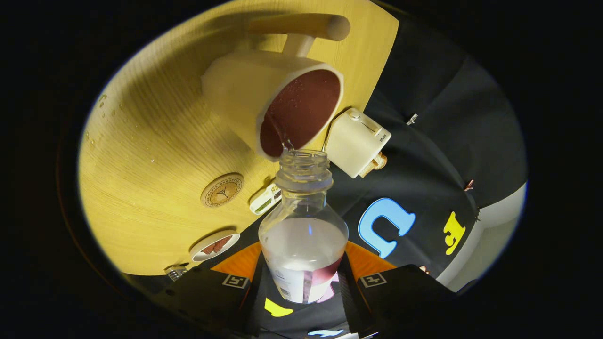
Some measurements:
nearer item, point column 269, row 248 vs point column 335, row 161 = point column 269, row 248
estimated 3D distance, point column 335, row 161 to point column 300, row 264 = 493 mm
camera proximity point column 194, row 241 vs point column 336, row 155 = point column 194, row 241
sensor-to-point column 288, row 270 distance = 82 mm
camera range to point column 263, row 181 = 373 mm
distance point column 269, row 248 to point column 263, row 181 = 301 mm
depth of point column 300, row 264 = 78 mm
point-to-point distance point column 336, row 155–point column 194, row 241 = 523 mm
